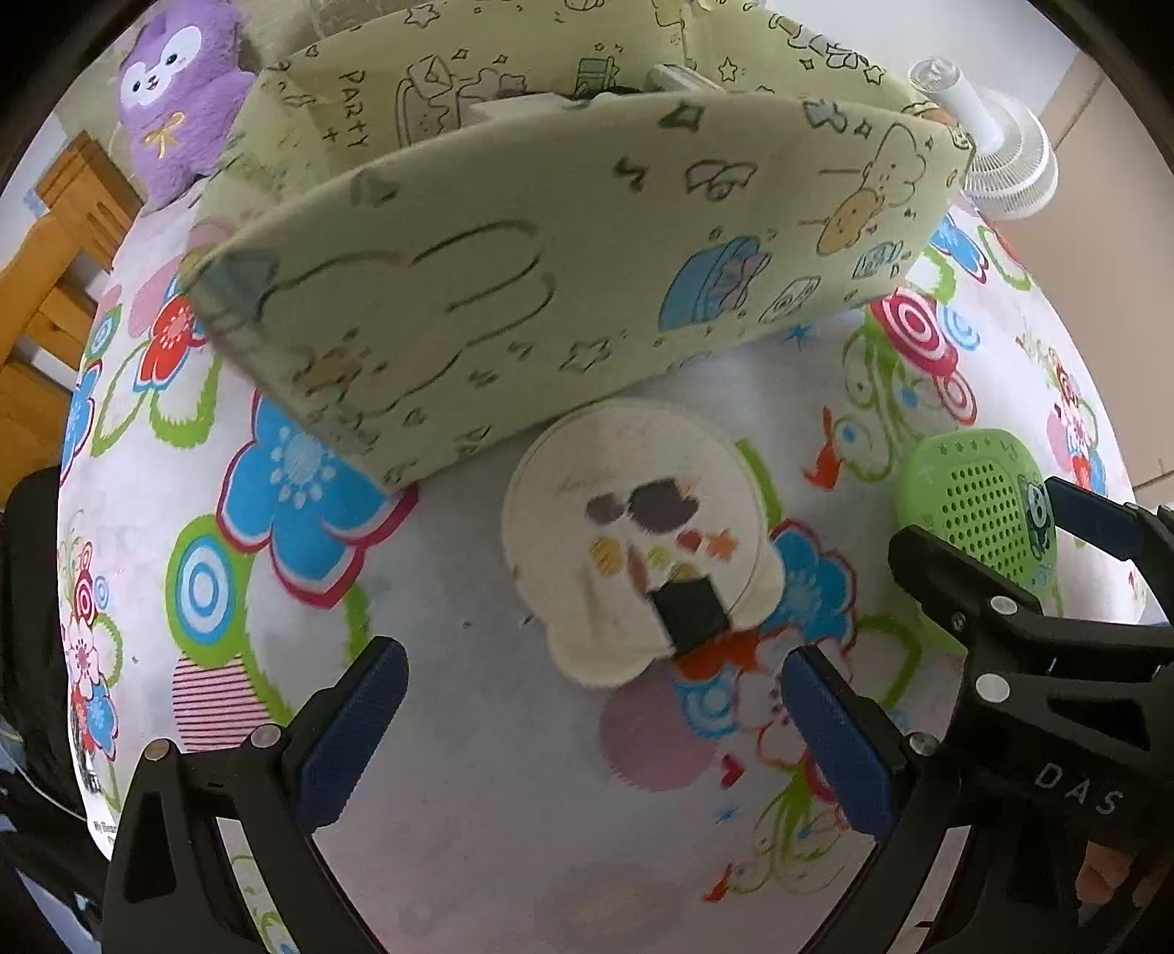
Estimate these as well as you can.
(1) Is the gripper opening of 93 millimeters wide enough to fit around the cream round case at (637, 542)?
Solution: yes
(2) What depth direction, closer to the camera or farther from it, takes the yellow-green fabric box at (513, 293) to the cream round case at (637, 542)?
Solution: farther
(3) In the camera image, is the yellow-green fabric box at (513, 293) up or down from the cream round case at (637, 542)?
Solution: up
